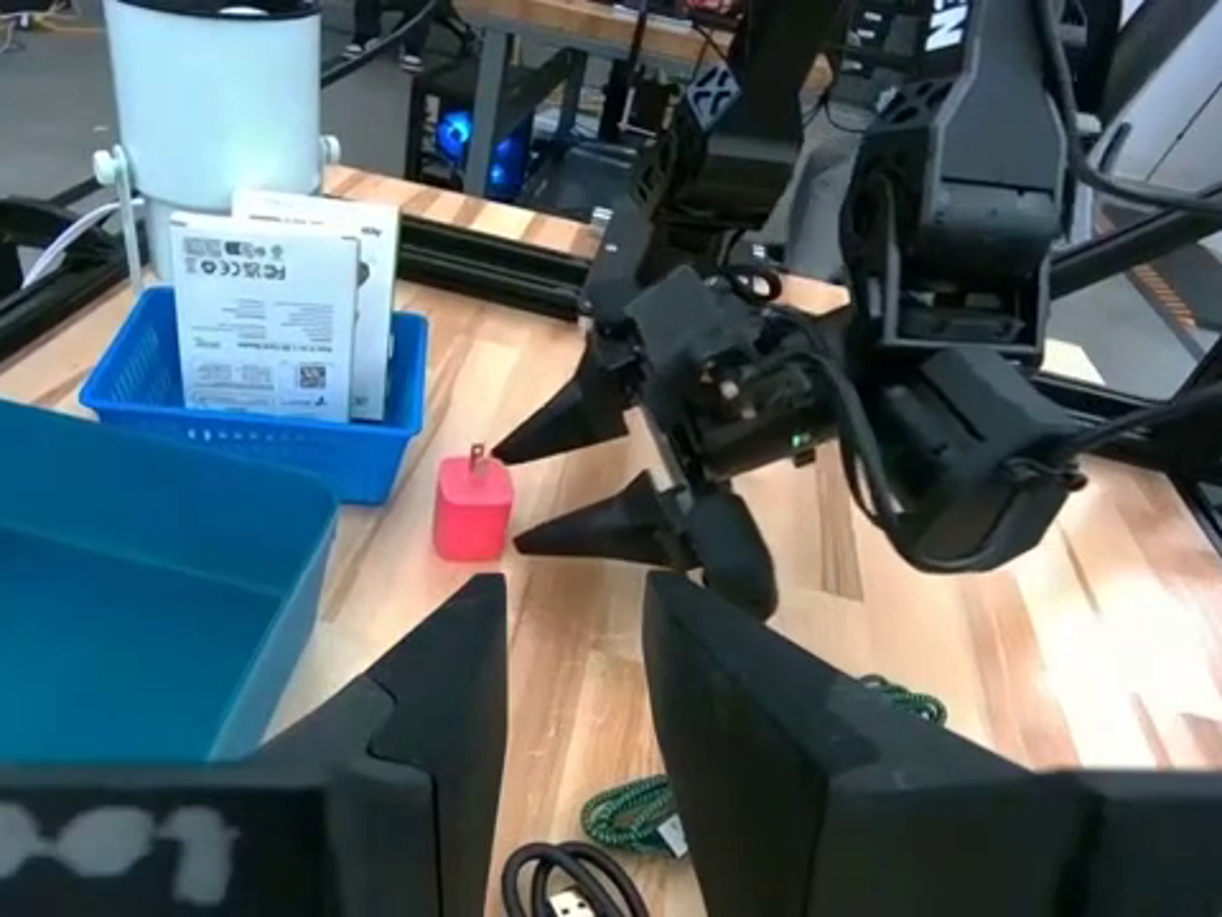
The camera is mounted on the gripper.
Set the gripper width for the pink charger at <472, 480>: how wide is it, in mm?
Answer: Around 34 millimetres, I'd say.
what depth is the blue bin at <347, 454> at
I need it in mm.
Answer: Roughly 392 millimetres.
How long does the pink charger at <472, 480> measure from end to end, in mm?
Answer: 57 millimetres.
